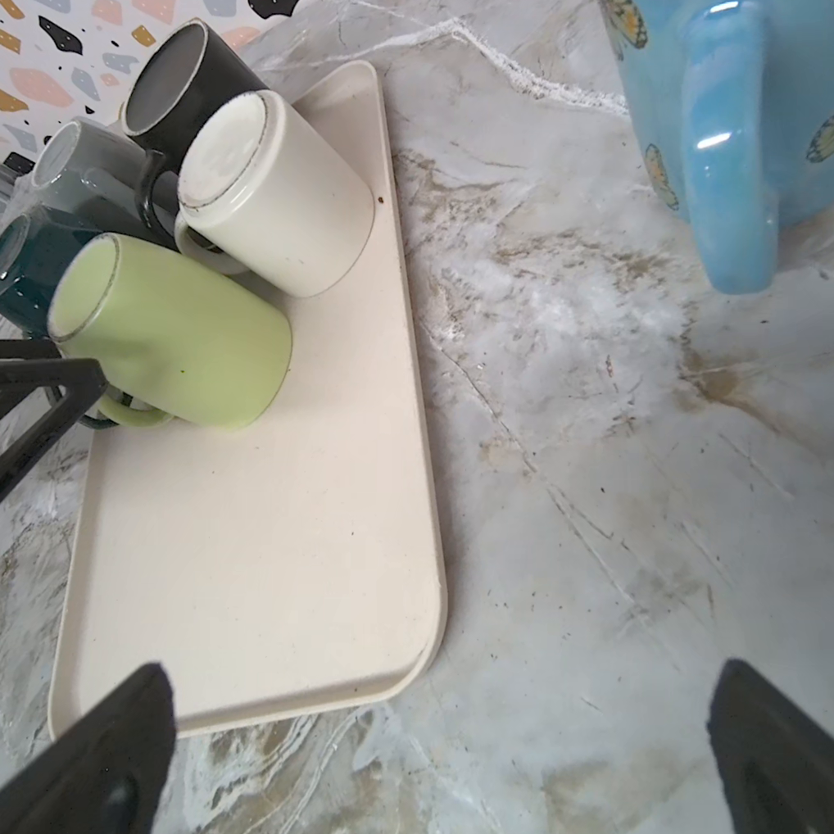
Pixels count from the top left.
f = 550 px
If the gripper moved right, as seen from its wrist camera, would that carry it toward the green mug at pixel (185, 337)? no
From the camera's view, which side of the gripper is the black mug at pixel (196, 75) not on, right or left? right
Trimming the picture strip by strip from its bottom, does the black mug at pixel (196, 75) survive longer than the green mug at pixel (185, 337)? yes
